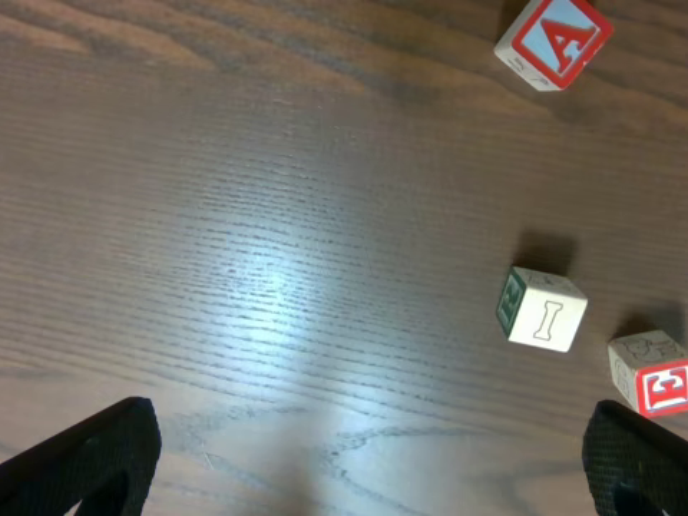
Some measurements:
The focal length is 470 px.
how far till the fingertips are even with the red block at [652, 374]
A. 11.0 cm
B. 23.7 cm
A. 11.0 cm
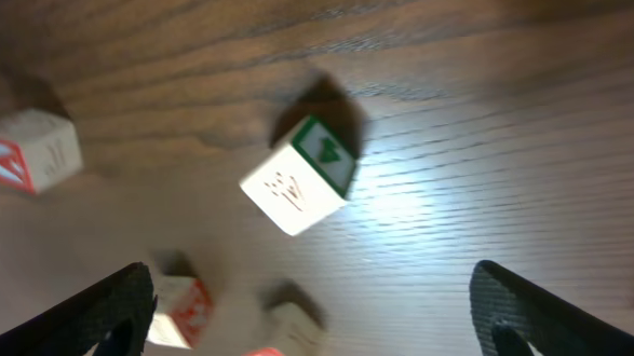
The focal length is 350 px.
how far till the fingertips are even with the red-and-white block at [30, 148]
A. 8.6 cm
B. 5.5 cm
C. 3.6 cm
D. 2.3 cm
A. 8.6 cm
